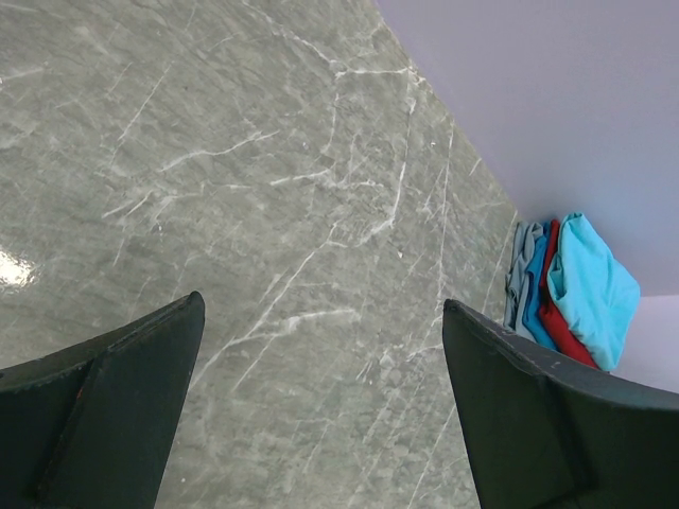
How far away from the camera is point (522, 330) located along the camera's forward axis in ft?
2.186

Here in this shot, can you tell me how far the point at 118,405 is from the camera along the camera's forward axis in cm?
9.2

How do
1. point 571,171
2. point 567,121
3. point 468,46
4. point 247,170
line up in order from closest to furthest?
point 247,170 < point 468,46 < point 567,121 < point 571,171

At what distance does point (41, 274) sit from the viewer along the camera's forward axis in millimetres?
252

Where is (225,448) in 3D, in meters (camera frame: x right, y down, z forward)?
(-0.086, 0.147, 0.317)

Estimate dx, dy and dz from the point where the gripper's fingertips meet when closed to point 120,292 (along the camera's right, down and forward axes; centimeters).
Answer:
(-14.3, 0.6, 13.3)

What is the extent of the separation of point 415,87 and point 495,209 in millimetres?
262

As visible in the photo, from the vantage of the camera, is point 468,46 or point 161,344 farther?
point 468,46

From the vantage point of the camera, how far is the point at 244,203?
363 millimetres

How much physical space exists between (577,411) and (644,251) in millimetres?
894

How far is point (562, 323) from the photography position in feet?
2.163

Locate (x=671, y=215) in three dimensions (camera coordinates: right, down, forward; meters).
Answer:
(0.559, -0.070, 0.688)

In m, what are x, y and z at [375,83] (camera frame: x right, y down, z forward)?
(0.047, -0.222, 0.527)

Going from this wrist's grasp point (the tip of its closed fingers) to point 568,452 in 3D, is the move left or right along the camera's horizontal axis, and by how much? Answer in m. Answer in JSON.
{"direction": "right", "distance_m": 0.044}

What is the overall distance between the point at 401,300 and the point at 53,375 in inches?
17.35

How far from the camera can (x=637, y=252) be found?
2.577 feet

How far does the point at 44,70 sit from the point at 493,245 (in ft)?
2.077

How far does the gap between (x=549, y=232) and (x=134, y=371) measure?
30.62 inches

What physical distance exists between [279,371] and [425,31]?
1.605 feet

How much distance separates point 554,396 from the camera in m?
0.073

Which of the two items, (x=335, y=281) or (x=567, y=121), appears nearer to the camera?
(x=335, y=281)

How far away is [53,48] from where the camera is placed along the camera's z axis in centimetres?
27.5

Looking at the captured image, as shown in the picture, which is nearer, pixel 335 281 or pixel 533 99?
pixel 335 281

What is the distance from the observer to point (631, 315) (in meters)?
0.741

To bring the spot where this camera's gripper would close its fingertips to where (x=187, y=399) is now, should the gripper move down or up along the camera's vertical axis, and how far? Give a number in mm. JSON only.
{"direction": "down", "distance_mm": 86}

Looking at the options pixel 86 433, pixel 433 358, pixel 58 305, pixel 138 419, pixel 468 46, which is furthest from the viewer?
pixel 468 46

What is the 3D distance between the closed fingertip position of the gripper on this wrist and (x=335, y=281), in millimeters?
277
